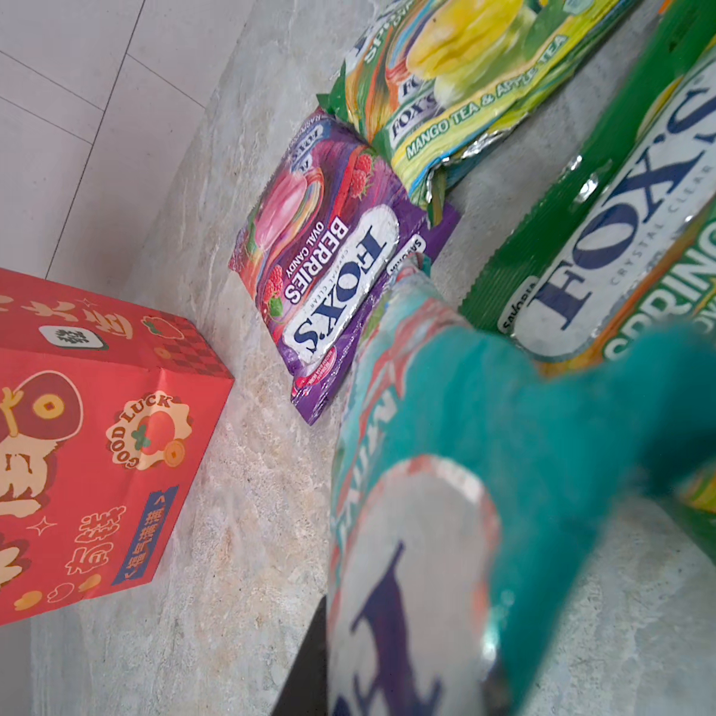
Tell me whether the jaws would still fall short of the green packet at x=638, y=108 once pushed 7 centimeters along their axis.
Yes.
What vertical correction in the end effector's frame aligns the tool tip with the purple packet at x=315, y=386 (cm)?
down 2.4
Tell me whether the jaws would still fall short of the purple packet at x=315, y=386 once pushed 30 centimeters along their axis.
No.
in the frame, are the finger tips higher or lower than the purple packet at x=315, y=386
Lower.
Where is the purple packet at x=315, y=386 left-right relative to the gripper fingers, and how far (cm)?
left 4.6
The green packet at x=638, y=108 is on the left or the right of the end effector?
right
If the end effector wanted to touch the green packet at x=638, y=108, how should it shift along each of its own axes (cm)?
right 8.6, then up 10.4, then forward 10.2
